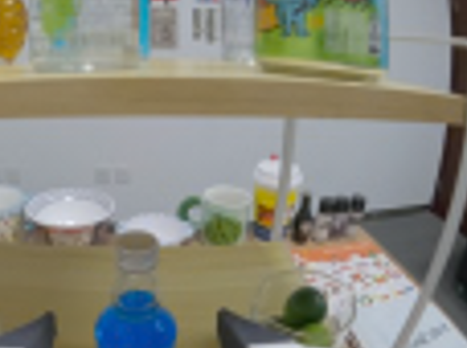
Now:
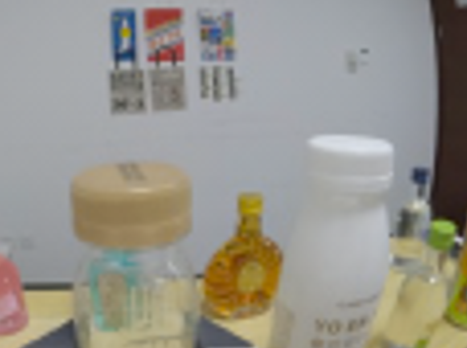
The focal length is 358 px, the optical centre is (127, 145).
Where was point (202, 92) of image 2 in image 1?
[195, 33]
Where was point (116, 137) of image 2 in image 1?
hidden
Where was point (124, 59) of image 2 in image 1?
out of view
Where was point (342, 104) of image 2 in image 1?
hidden
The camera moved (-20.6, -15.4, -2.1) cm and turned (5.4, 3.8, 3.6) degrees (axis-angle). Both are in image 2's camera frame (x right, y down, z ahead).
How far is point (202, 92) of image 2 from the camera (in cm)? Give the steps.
In image 1: (195, 33)
Lens distortion: too large to triangulate
Depth ~ 194.7 cm
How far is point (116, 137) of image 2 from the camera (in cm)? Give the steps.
In image 1: hidden, so can't triangulate
Depth ~ 195.9 cm
